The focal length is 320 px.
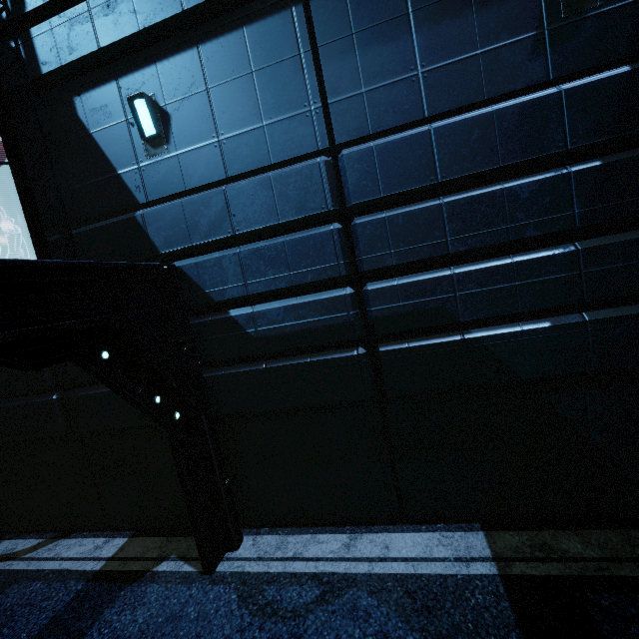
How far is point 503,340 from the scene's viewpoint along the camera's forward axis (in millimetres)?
4352

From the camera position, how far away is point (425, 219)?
14.2 feet

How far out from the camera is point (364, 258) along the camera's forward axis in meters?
4.56

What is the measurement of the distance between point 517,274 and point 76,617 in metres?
8.09

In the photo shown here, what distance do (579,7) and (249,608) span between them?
28.7 feet

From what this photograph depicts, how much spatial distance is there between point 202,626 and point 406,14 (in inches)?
337

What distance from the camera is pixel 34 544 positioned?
22.1 ft

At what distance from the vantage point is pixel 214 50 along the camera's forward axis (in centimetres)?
477

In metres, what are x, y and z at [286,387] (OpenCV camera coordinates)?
(-0.54, 1.10, 5.12)

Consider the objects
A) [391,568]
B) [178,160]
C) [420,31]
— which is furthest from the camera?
[178,160]

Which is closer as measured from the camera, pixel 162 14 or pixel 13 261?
pixel 13 261

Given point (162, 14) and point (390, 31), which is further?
point (162, 14)

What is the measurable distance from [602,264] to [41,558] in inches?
422

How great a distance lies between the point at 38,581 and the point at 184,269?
20.3ft

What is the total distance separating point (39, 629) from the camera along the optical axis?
4738 mm

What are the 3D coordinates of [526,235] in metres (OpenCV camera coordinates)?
(2.66, -1.08, 4.11)

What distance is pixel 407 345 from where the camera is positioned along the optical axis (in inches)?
182

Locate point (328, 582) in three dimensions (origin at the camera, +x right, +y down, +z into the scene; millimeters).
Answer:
(135, 3744, 4547)

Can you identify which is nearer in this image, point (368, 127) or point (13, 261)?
point (13, 261)

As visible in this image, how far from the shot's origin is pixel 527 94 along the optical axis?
4.23 m

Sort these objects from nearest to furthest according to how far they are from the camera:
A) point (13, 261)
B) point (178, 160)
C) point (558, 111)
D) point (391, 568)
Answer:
point (13, 261), point (558, 111), point (391, 568), point (178, 160)

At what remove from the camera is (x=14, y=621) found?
16.3 feet

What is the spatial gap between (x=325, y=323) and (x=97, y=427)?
4.88m
